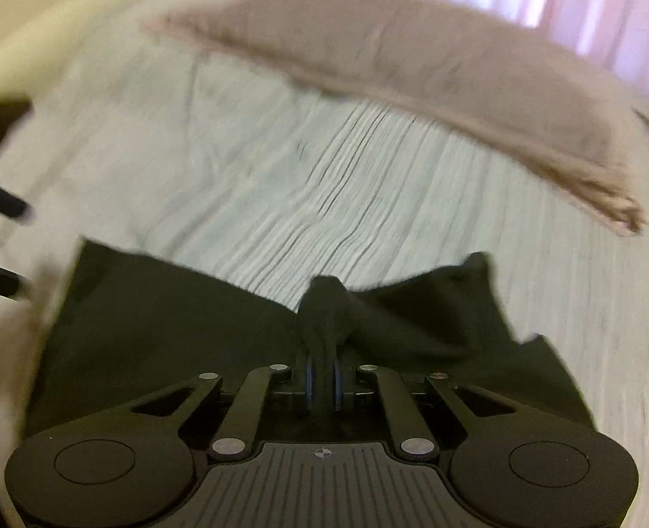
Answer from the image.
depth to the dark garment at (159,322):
17.8 cm
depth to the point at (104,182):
27.0 cm
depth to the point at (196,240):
23.6 cm
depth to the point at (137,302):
18.2 cm
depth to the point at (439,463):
5.4 cm
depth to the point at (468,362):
17.0 cm
